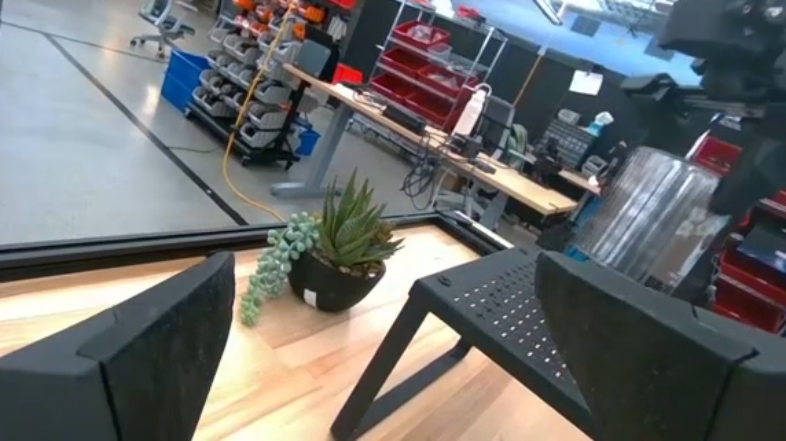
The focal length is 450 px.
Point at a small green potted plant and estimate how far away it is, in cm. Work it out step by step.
Position in the image: (327, 253)
Edges: (286, 226), (348, 307)
Size in pixels = √((348 − 286)² + (307 − 226)²) = 102 px
Actual size ≈ 10.2 cm
Depth = focal length × actual size / size in pixels = 450 × 10.2 / 102 = 45.0 cm
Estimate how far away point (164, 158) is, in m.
2.774
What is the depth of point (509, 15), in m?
4.725
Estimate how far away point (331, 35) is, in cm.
285.2
